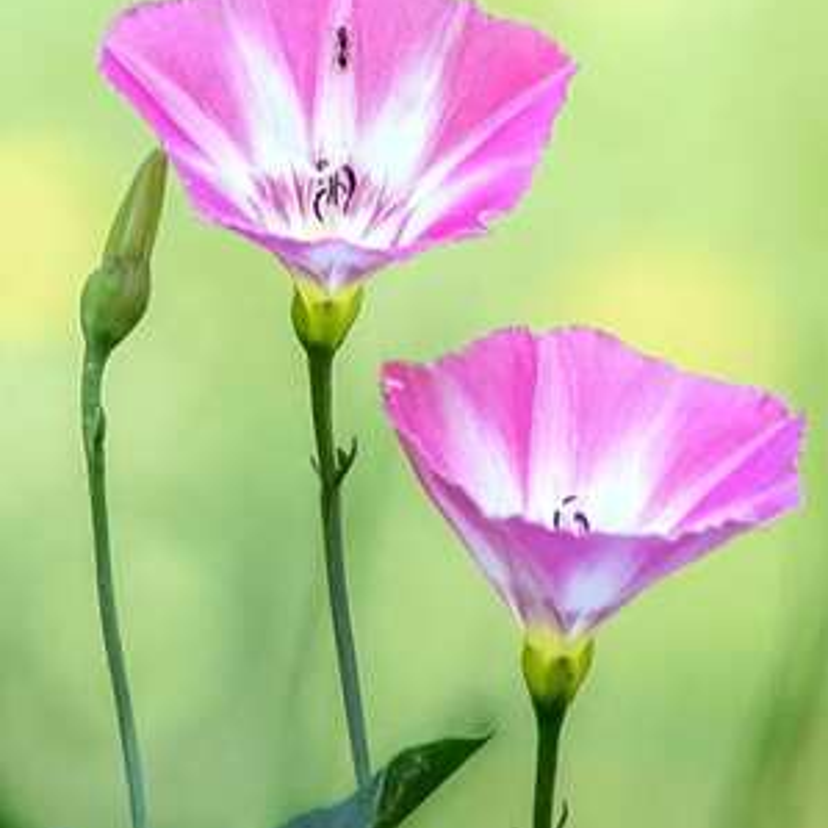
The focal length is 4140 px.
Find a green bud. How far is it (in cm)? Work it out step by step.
Location: (126, 261)
Edges: (98, 350), (159, 150)
Span in the image = sqrt((159 - 98)^2 + (350 - 150)^2) = 209 px
Real span ≈ 1.2 cm
Depth = focal length * real span / span in the image = 4140 * 1.2 / 209 = 23.8 cm
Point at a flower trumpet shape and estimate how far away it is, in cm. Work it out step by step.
Location: (342, 103)
Edges: (103, 70), (546, 137)
Span in the image = sqrt((546 - 103)^2 + (137 - 70)^2) = 448 px
Real span ≈ 2.5 cm
Depth = focal length * real span / span in the image = 4140 * 2.5 / 448 = 23.1 cm
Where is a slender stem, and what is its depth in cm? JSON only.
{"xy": [126, 699], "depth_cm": 23.1}
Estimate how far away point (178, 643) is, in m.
0.263
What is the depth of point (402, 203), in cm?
23.3
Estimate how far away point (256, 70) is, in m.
0.233
